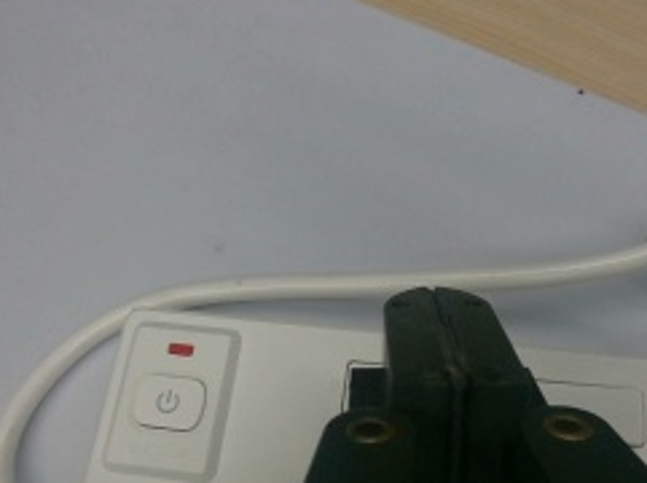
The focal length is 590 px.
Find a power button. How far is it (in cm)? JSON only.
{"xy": [170, 401], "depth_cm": 14.6}
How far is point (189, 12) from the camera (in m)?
0.223
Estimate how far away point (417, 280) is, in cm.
16.5
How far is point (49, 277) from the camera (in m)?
0.189
